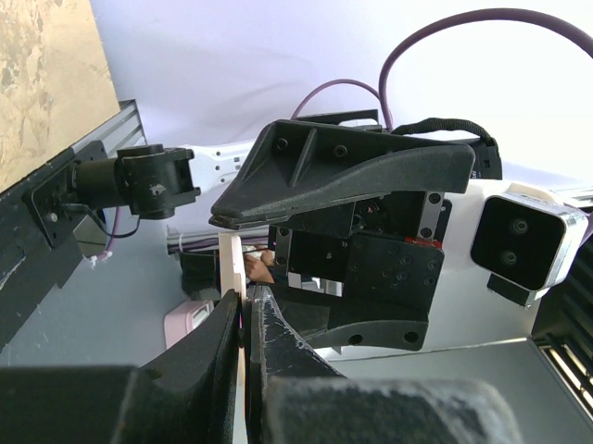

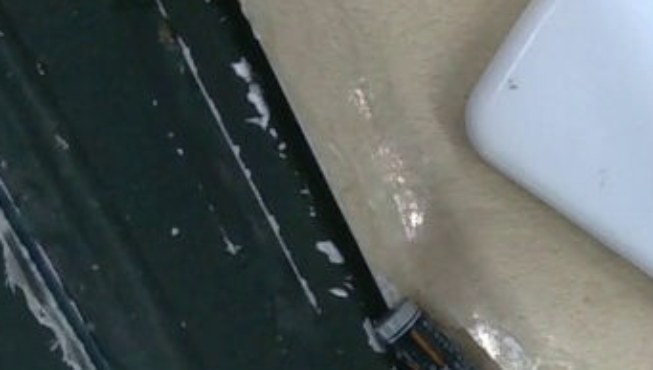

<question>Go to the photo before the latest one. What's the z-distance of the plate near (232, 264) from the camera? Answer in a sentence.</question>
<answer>It's roughly 13.6 centimeters from the lens.</answer>
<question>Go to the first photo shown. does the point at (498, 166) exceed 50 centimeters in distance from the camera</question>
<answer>no</answer>
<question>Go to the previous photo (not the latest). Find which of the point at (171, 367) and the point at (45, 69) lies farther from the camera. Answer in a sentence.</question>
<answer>That's the point at (45, 69).</answer>
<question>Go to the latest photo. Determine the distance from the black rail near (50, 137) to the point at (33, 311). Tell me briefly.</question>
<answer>approx 3.8 centimeters</answer>
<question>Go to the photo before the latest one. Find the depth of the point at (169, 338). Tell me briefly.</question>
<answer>Looks like 76.2 centimeters.</answer>
